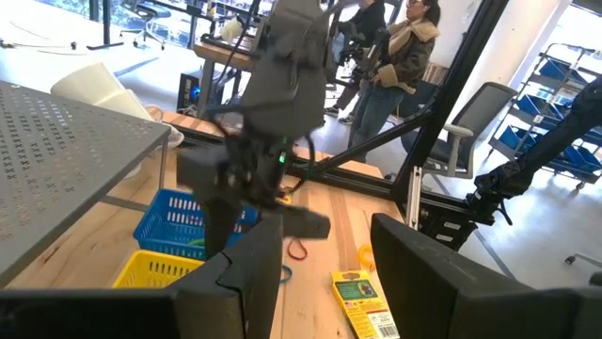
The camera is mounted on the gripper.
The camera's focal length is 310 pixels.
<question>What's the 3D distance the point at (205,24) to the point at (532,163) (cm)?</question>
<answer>Approx. 380.9 centimeters</answer>
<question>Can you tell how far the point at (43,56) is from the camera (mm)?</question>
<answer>Approx. 3048 millimeters</answer>
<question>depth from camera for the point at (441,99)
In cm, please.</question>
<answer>Approx. 64.9 centimeters</answer>
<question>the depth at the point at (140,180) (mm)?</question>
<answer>Approx. 555 millimeters</answer>
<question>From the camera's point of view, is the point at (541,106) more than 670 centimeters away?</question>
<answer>No</answer>
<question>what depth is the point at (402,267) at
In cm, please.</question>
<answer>Approx. 8.1 centimeters</answer>
